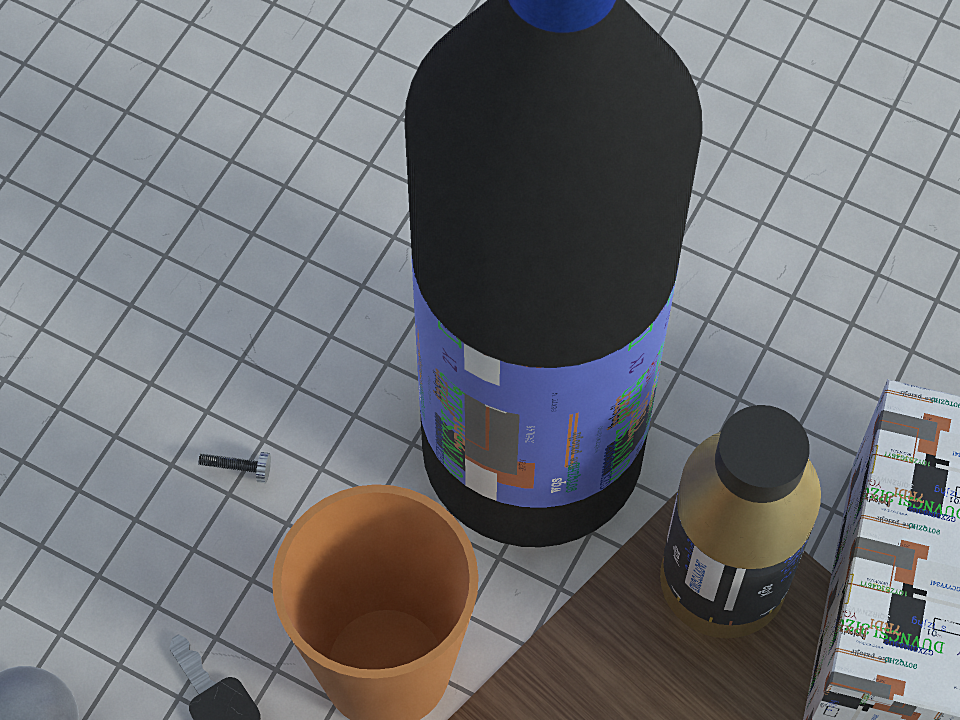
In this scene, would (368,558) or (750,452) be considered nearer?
(750,452)

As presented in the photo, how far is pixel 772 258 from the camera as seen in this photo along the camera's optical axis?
848 mm

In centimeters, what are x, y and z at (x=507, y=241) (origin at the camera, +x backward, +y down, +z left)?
(-58.4, -3.4, -0.8)

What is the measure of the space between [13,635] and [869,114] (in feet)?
1.371

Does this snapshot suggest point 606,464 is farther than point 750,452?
Yes

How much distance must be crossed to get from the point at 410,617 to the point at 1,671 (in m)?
0.151

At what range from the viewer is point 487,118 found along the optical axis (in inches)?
22.28

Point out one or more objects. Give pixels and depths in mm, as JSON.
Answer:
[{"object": "cup", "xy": [377, 598], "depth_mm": 765}, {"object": "bolt", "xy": [240, 464], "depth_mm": 796}]

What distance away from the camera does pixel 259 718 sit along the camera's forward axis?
2.477 feet

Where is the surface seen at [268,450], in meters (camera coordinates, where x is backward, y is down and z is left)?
(-0.807, 0.036, 0.084)

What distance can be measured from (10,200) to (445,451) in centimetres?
23.9

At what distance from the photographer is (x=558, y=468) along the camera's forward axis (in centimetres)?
72.3

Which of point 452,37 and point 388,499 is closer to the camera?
point 452,37

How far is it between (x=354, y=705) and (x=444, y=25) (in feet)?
1.069

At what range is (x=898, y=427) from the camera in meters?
0.728

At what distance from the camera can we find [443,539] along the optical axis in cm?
70.6

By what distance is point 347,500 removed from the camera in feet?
2.295

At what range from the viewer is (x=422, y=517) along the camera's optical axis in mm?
705
